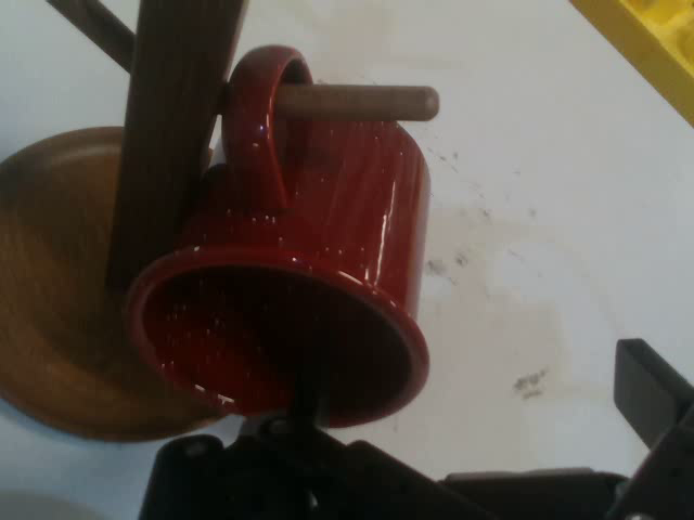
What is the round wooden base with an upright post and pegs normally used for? Hanging mugs
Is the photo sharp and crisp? No, it looks a bit soft and grainy.
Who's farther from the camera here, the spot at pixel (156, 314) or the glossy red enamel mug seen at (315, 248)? the spot at pixel (156, 314)
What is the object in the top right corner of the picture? Part of something yellow, with rounded shapes on it
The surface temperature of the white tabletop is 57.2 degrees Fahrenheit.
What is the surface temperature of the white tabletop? The white tabletop's surface temperature is 57.2 degrees Fahrenheit.
